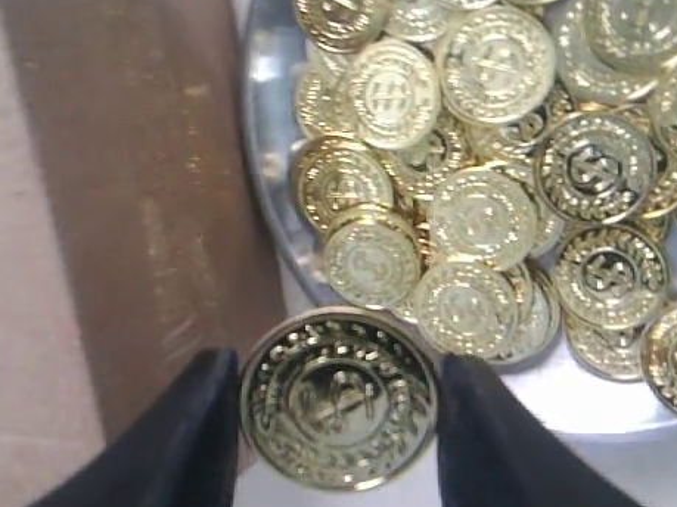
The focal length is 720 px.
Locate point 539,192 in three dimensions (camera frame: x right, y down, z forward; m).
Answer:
(0.062, -0.019, 0.225)

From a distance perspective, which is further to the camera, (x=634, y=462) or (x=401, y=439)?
(x=634, y=462)

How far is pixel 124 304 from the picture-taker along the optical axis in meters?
0.195

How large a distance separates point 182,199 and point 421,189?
0.078 m

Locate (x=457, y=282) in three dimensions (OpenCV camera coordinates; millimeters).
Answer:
(39, 9, 238)

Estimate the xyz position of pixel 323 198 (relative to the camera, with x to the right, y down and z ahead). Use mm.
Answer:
(-5, -19, 250)

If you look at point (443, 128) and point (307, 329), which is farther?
point (443, 128)

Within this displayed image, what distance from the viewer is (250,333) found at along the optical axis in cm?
25.4

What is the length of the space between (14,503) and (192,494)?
143 mm

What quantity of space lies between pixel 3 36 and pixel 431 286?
146 mm

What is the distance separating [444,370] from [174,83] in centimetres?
14.4

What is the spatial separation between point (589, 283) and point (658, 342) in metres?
0.026

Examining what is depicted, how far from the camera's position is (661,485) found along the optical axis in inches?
9.58

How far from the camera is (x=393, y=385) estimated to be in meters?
0.123

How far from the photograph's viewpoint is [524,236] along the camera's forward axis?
0.229 m

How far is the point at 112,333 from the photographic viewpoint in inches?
7.51

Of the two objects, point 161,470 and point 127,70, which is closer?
point 161,470

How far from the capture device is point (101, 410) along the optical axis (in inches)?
7.33

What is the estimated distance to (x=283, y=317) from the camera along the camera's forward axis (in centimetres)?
27.9

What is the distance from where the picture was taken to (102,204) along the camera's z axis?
0.189 metres

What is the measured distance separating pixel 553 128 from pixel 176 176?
0.377 feet

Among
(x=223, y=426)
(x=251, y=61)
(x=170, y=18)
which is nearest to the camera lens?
(x=223, y=426)

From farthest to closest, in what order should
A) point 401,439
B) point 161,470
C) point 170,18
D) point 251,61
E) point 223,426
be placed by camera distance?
point 251,61 → point 170,18 → point 401,439 → point 223,426 → point 161,470
